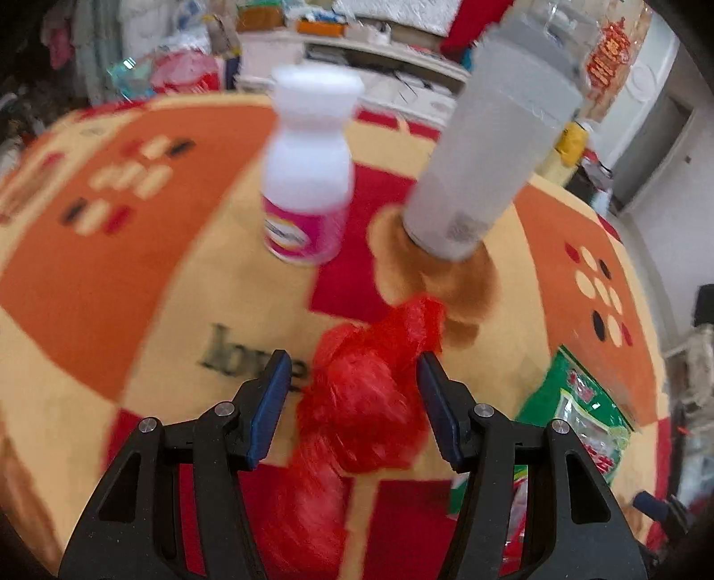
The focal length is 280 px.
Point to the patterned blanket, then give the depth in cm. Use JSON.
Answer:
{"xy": [134, 276], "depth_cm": 12.8}

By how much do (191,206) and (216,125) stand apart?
134 millimetres

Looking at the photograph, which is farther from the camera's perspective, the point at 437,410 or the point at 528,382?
the point at 528,382

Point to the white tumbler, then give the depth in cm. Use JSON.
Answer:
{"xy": [486, 147], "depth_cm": 11.9}

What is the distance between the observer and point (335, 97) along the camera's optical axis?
0.087 m

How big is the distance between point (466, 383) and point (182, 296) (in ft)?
0.543

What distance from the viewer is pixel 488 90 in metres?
0.100

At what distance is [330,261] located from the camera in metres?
0.163

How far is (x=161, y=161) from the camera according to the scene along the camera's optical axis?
7.26 inches

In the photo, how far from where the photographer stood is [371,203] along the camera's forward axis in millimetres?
200

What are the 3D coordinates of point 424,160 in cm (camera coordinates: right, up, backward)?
(7.2, 13.3, -25.2)

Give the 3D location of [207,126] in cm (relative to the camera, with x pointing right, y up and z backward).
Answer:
(-15.4, 17.4, -22.2)

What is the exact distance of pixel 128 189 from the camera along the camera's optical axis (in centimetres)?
16.1

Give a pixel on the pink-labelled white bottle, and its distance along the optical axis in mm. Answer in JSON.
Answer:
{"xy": [308, 182], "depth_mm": 110}

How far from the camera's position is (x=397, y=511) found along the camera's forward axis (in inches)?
3.87

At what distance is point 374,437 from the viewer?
94 millimetres

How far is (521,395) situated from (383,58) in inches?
67.34

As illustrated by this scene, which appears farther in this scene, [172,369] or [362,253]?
[362,253]

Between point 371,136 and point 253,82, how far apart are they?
4.852ft

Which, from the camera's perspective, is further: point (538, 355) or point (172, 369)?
point (538, 355)
